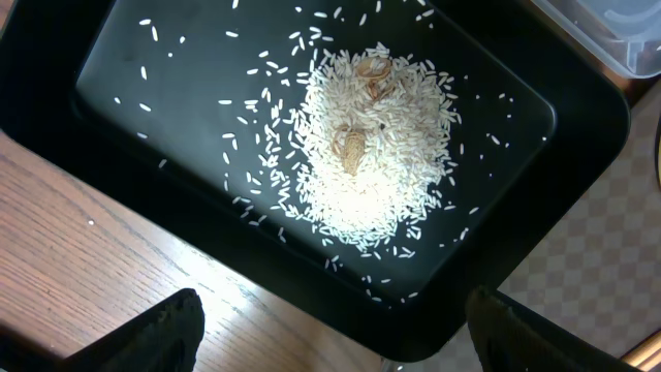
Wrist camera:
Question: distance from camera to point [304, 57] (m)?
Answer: 0.188

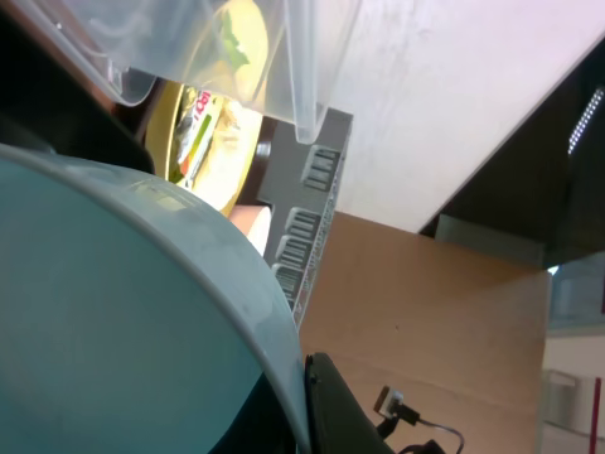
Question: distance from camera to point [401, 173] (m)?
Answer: 0.933

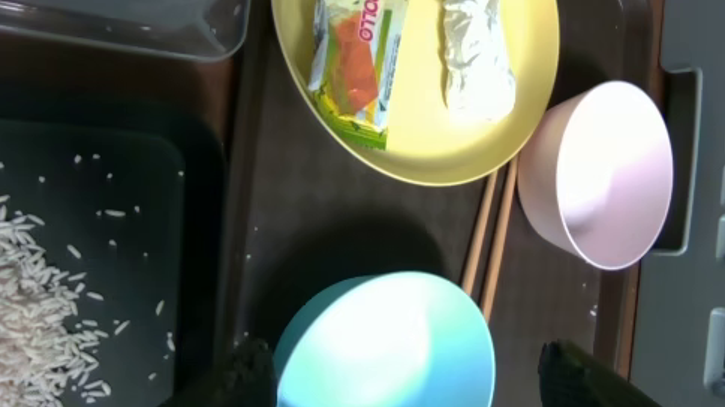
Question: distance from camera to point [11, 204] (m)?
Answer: 0.199

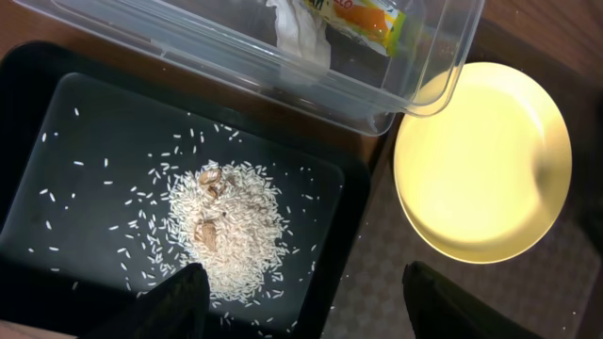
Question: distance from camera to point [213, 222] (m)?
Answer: 0.256

